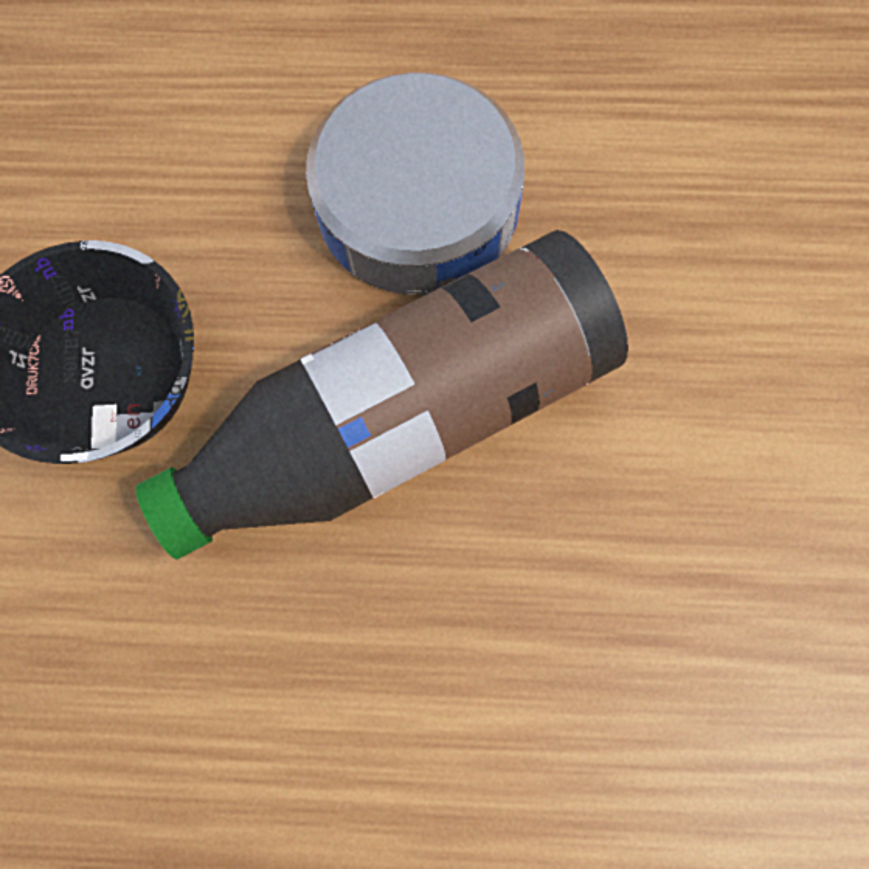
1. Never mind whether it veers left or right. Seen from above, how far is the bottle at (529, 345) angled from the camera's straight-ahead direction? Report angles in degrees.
About 65 deg.
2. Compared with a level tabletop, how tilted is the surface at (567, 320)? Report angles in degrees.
About 24 deg.
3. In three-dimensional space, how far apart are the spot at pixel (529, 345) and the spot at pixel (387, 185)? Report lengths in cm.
About 9.0 centimetres.
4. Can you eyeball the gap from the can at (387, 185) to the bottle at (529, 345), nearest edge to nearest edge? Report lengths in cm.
About 0.9 centimetres.
